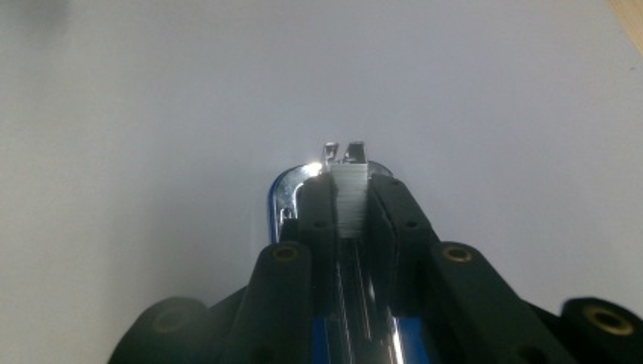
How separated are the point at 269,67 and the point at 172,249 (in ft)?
0.341

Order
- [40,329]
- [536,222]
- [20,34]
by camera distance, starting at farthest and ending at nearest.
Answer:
[20,34], [536,222], [40,329]

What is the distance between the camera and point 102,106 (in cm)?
16.1

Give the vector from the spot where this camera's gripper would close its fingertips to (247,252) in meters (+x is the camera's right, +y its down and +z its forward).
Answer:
(-0.040, 0.023, 0.027)

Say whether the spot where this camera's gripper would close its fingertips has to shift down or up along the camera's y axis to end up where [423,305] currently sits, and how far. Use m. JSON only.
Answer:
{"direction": "down", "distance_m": 0.020}

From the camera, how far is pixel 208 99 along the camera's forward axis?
16.7cm

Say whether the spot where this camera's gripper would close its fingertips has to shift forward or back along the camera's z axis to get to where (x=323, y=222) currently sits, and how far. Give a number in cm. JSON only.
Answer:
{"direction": "back", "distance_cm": 3.6}

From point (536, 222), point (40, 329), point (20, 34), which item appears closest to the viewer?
point (40, 329)

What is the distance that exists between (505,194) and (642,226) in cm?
6.6

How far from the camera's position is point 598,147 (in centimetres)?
17.2

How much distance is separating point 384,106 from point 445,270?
0.406 feet

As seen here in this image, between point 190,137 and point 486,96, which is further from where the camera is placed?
point 486,96

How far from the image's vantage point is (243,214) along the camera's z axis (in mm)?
145

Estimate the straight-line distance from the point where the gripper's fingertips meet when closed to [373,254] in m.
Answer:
0.027

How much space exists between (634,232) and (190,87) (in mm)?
228

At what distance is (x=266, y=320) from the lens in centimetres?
5.1

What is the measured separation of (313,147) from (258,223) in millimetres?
45

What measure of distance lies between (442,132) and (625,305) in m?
0.108

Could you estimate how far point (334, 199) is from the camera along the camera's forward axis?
0.089 metres

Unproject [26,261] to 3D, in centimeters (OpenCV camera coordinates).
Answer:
(-11.9, 3.2, 13.2)

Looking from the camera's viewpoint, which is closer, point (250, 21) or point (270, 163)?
point (270, 163)

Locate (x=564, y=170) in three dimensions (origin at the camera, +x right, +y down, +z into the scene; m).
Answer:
(0.123, -0.005, 0.165)

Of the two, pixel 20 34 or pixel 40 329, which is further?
pixel 20 34

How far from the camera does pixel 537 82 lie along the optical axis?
0.611 feet

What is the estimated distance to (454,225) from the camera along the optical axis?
0.493 ft

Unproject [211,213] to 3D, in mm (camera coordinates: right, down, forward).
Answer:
(-48, 14, 144)

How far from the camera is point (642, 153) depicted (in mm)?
172
